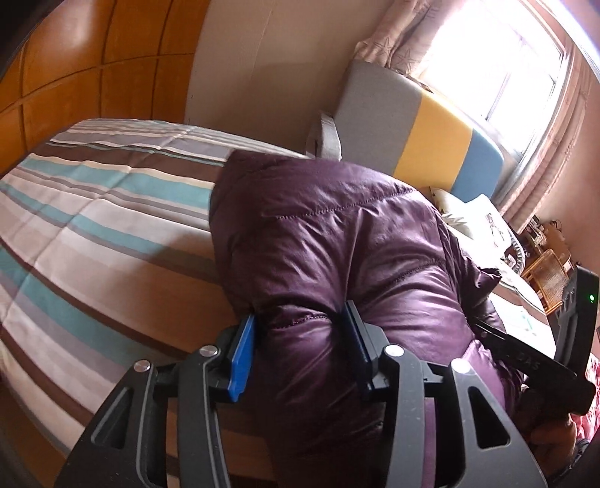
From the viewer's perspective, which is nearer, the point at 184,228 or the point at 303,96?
the point at 184,228

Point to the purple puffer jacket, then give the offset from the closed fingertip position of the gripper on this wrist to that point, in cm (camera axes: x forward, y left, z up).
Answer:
(330, 244), offset (-1.2, -1.6, 3.8)

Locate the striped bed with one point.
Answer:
(98,225)

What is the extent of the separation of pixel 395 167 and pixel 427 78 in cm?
70.8

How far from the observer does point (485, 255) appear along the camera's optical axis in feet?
1.468

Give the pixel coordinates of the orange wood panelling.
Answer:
(75, 64)

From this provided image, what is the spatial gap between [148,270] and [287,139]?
4.350ft

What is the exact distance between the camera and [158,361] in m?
0.130

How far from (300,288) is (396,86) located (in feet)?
3.795

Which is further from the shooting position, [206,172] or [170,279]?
[206,172]

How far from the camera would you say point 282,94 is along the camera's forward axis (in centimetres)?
111.8

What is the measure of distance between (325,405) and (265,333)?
0.042 meters

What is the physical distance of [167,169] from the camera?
284mm

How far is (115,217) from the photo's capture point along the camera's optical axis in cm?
20.1

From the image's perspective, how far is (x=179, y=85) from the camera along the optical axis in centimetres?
97.7

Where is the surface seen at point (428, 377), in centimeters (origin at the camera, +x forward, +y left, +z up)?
(6.3, -4.5, -4.4)

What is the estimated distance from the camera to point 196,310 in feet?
0.558

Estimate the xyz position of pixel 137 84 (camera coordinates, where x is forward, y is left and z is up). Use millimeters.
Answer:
(645, 745, 763)

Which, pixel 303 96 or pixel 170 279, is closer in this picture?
pixel 170 279

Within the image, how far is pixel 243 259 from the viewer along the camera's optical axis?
0.123m
